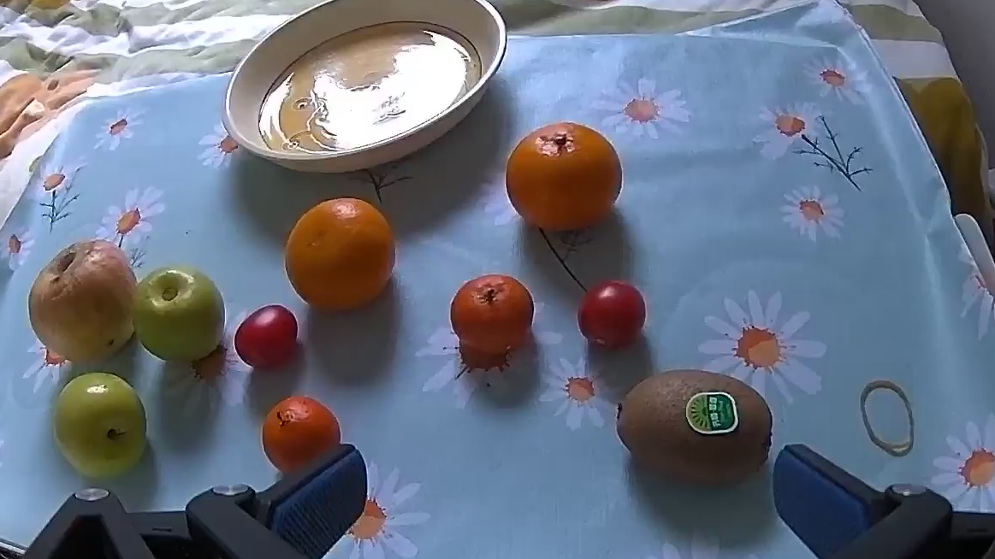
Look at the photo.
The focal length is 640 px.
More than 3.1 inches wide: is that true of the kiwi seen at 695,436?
no
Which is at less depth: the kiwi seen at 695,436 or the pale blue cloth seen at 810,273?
the kiwi
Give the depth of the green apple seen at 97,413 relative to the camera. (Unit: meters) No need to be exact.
0.25 meters
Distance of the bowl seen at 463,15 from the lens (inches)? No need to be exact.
17 inches
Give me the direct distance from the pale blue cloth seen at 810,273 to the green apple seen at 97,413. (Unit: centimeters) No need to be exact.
38 centimeters
